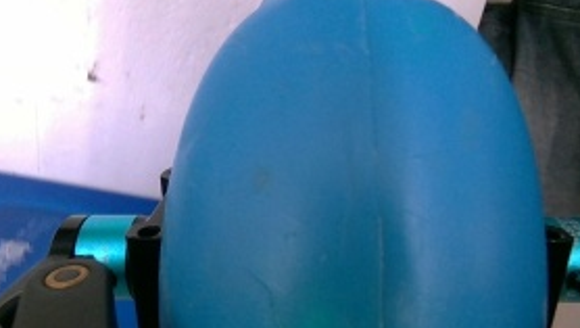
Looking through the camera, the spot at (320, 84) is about 7 centimetres away.
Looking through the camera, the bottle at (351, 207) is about 6 centimetres away.
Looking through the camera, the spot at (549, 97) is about 41 centimetres away.
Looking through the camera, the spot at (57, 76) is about 32 centimetres away.
